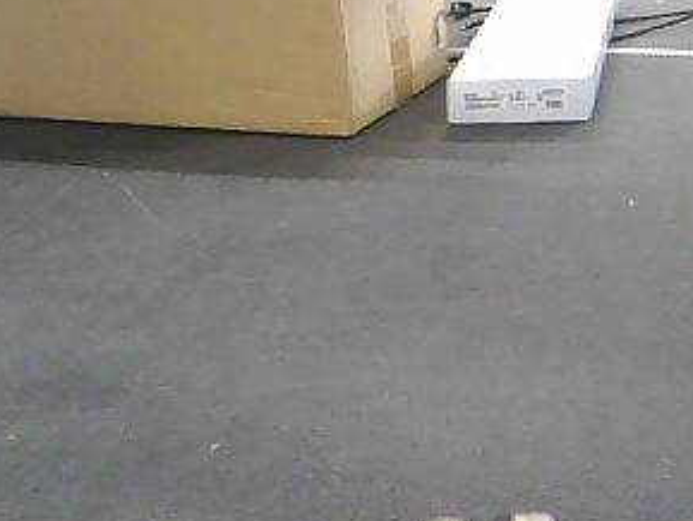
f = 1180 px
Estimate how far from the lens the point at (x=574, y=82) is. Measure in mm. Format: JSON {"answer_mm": 1102}
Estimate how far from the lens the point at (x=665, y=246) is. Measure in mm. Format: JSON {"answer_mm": 825}
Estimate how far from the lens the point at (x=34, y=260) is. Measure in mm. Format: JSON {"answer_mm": 930}
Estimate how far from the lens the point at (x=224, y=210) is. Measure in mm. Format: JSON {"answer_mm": 992}
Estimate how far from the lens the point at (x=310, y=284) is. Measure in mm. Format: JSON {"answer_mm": 831}
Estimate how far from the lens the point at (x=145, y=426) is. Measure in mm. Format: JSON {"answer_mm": 674}
